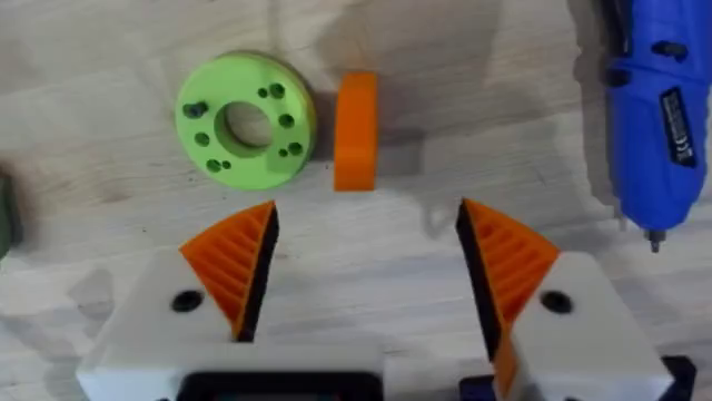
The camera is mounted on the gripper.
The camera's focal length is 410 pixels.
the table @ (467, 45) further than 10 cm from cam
yep
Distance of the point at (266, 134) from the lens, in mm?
279 mm
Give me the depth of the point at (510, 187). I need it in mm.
287 mm
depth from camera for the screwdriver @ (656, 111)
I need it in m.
0.217 m
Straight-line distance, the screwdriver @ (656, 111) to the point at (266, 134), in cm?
23.1 cm
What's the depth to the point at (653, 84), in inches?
8.3 in
